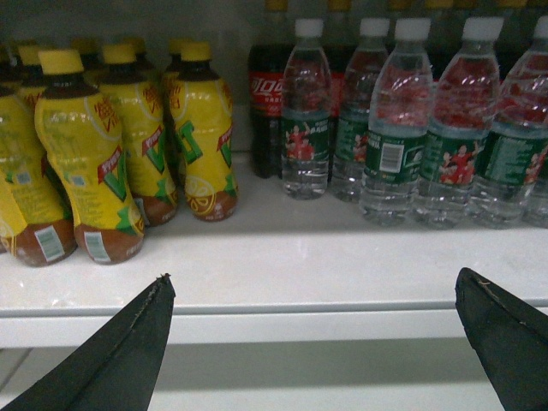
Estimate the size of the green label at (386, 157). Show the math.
Physical size ≈ 5.9 cm
Edge pixels: (366, 156), (421, 160)
Size in the image = √((421 - 366)² + (160 - 156)²) = 55 px
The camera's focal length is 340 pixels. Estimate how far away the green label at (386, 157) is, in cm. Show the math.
Distance from the camera = focal length · physical size / size in the image = 340 · 5.9 / 55 = 36.5 cm
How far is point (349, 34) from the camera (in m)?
0.480
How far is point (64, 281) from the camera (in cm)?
33.8
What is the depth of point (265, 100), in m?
0.463
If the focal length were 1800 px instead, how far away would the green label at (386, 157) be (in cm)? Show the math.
Distance from the camera = focal length · physical size / size in the image = 1800 · 5.9 / 55 = 193.1 cm
